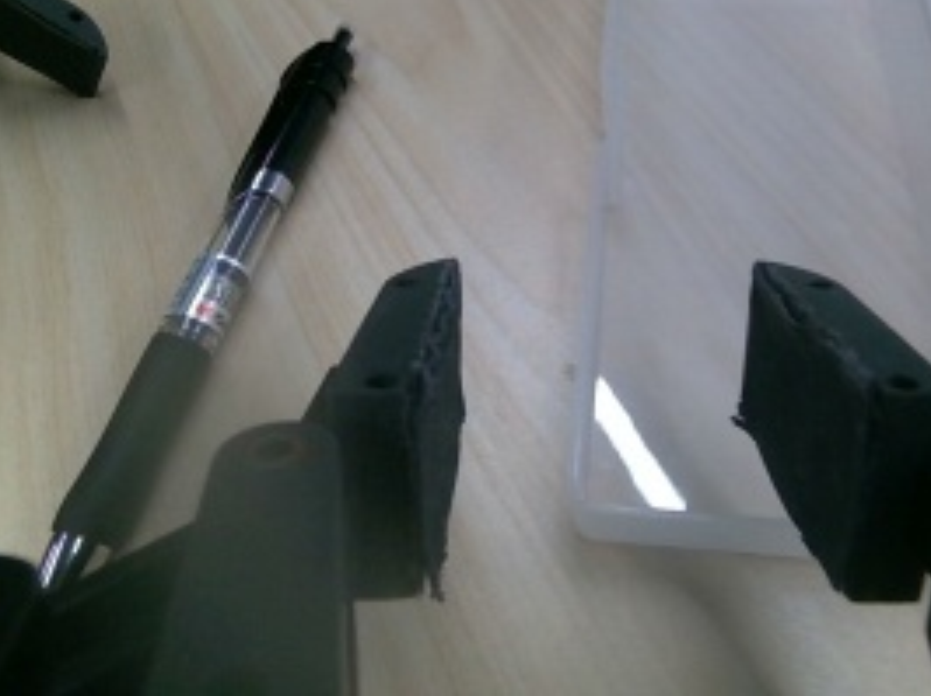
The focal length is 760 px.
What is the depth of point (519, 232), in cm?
16.9
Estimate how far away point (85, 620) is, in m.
0.060
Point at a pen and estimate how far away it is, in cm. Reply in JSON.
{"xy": [110, 494], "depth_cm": 13.1}
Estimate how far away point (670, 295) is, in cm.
15.7
